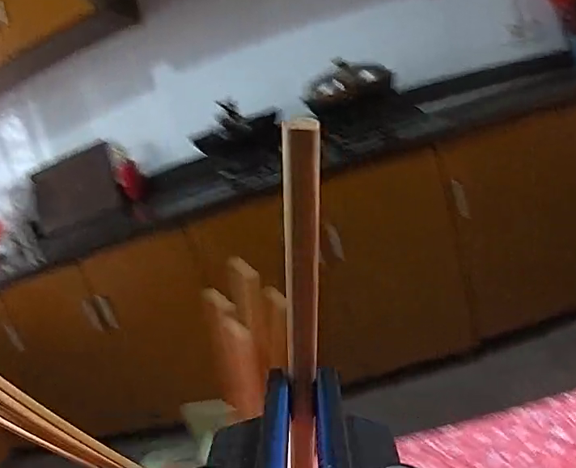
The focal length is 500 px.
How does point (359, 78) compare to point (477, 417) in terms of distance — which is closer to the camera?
point (477, 417)

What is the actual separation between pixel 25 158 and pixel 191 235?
1113 mm

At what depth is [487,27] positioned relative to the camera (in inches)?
67.95

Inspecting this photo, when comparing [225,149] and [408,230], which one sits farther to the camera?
[225,149]

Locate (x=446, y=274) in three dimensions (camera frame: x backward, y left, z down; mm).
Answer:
(-1430, -472, 118)

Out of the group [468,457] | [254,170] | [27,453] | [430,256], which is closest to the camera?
[468,457]

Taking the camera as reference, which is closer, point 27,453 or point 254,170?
point 254,170

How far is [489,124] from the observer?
1.298m

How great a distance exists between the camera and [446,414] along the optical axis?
1319 millimetres

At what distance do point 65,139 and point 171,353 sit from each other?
3.501ft

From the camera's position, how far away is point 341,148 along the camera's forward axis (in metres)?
1.442

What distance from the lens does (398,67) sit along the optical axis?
5.909ft

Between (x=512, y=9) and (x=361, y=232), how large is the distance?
3.798ft

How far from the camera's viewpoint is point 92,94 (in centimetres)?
191.0

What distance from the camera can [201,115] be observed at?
6.244 feet

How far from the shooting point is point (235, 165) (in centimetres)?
164.3

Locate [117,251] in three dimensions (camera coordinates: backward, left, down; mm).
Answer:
(-1469, 521, 51)

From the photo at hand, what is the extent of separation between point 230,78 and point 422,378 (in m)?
1.298

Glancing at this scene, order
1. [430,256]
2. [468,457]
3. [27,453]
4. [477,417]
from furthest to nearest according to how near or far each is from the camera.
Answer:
[27,453]
[430,256]
[477,417]
[468,457]

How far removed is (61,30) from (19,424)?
159.5 cm

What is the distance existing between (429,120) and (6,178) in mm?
1823

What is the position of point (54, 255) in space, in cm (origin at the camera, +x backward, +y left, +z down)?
(-155.5, 78.7, 6.4)

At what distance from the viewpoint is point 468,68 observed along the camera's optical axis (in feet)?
5.830
